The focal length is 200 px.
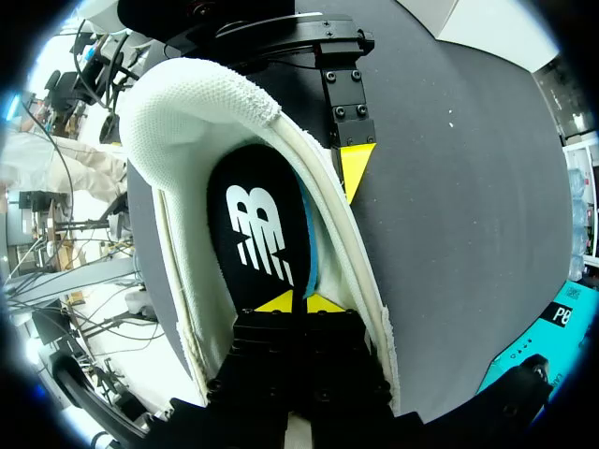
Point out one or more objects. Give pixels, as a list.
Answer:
- black insole (257, 229)

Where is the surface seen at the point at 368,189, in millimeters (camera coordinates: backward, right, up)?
(-134, 47, 22)

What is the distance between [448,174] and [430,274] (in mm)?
81

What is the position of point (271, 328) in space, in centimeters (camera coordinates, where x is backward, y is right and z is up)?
(-7.4, -1.2, -4.6)

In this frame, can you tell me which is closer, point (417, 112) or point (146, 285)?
point (417, 112)

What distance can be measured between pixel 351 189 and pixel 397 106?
0.296 ft

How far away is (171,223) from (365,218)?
0.119m

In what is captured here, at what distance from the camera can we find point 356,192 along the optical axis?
135 mm

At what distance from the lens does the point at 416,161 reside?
0.127 m

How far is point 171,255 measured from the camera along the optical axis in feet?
0.240

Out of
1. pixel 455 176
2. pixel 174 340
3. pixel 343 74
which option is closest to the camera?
pixel 343 74

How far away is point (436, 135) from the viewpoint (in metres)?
0.123

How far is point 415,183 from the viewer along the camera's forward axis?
0.420ft

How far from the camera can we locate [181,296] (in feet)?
0.239

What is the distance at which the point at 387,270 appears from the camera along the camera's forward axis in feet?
0.439

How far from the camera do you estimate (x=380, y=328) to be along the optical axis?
0.209 feet

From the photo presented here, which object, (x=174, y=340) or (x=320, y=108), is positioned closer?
(x=320, y=108)

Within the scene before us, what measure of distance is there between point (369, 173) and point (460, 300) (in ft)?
0.466
